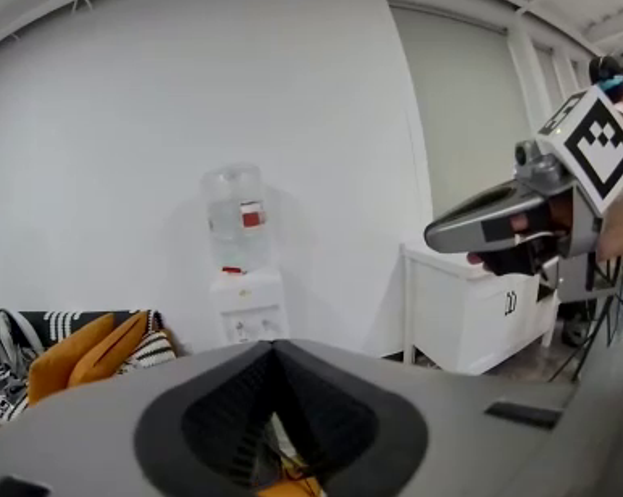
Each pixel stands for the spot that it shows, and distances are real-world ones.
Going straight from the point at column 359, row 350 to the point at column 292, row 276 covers 637 mm.
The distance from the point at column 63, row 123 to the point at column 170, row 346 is 1433 mm.
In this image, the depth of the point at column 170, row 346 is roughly 1075 mm.
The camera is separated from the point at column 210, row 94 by 1029 mm.
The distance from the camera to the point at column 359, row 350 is 1464 mm.
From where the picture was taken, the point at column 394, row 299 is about 1463 mm away.
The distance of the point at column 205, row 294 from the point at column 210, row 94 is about 1070 mm.
